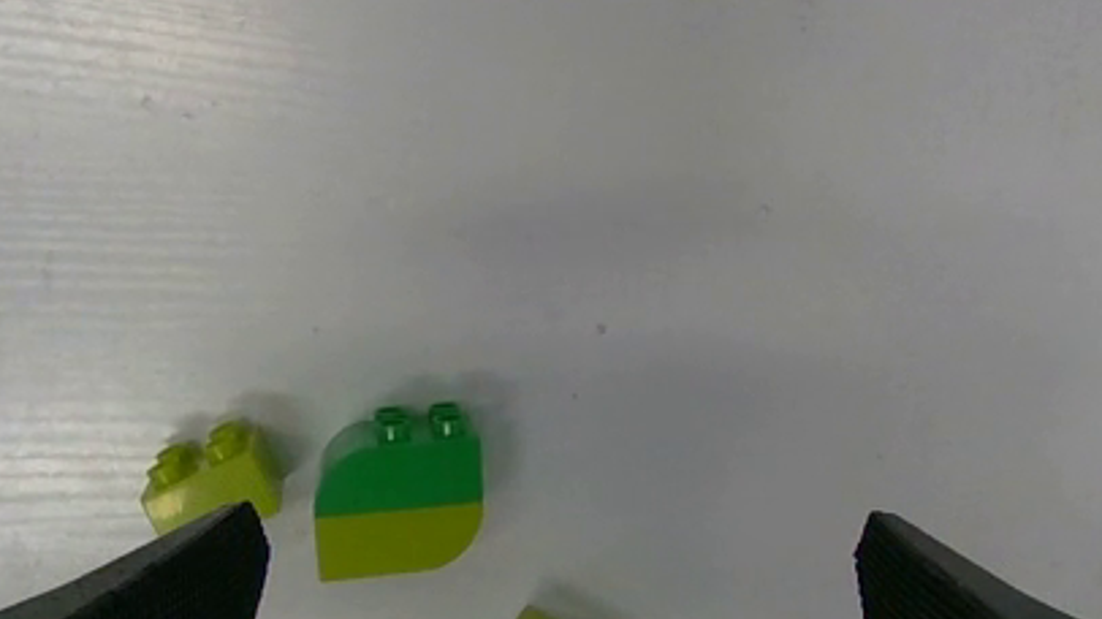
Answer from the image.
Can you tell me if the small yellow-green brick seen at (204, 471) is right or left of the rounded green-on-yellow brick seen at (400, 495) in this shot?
Left
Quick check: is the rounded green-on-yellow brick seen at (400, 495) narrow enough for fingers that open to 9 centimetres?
Yes
